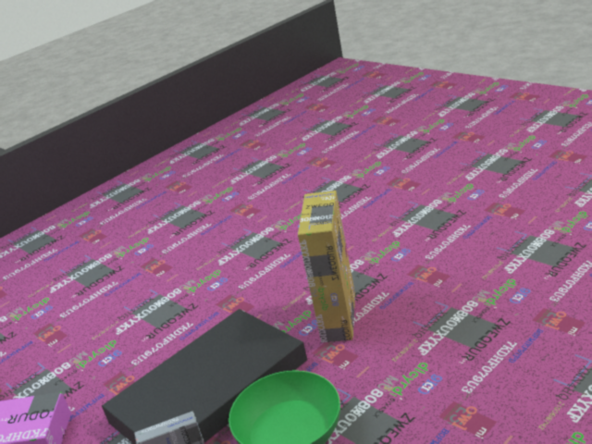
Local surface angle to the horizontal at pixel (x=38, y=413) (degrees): 0°
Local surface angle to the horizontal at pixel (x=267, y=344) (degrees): 0°
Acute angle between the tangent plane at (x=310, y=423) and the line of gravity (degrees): 90°
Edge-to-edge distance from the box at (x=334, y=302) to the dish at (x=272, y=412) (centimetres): 8cm
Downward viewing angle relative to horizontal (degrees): 30°
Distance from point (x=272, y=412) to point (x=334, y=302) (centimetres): 15cm
